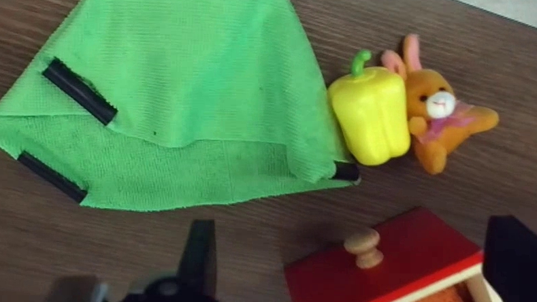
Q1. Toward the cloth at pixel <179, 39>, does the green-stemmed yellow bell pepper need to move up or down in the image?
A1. Up

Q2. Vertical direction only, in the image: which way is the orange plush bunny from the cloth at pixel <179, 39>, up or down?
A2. Down

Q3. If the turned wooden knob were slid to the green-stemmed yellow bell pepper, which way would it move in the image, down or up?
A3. Up

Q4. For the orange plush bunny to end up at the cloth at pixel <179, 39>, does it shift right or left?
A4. Left

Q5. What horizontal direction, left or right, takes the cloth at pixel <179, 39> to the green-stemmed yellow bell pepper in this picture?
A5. Right

